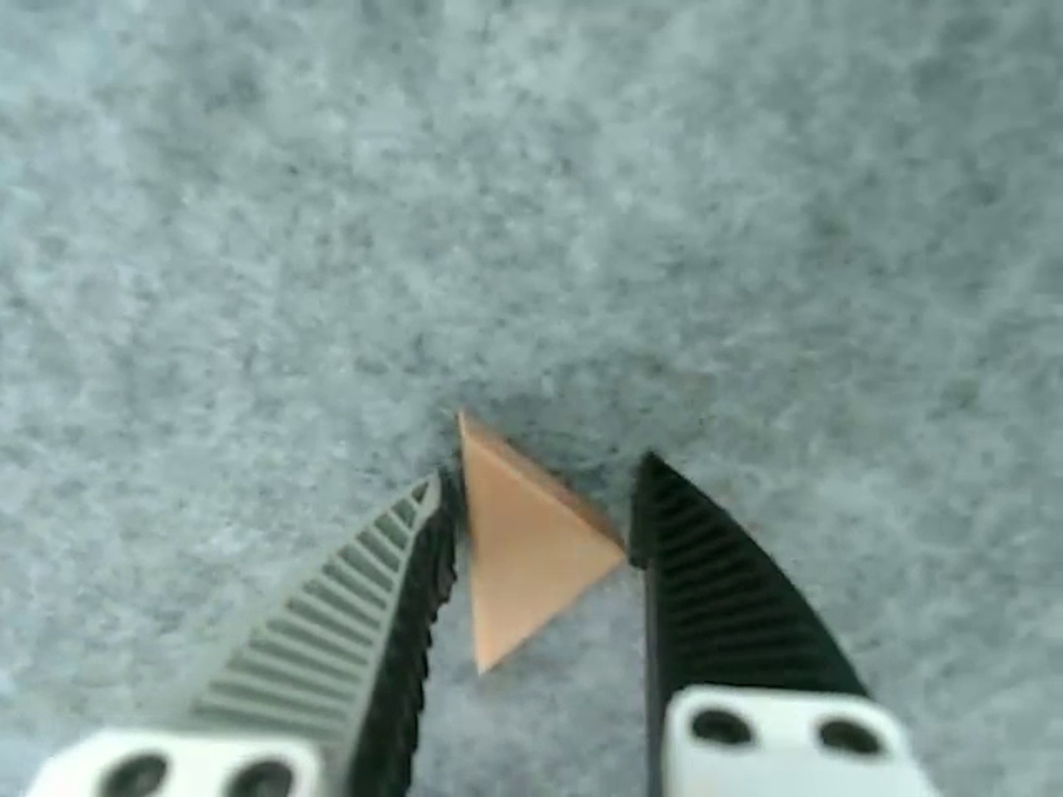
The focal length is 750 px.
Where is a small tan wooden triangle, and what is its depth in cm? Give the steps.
Pixel: (524, 550)
Edges: (471, 542), (613, 532)
Size in pixels = sqrt((613 - 471)^2 + (542 - 532)^2) = 142 px
Actual size: about 2.3 cm
Distance = focal length * actual size / size in pixels = 750 * 2.3 / 142 = 12.1 cm
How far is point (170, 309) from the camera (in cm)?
11.7
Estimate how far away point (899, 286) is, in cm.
11.0
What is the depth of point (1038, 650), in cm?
13.9
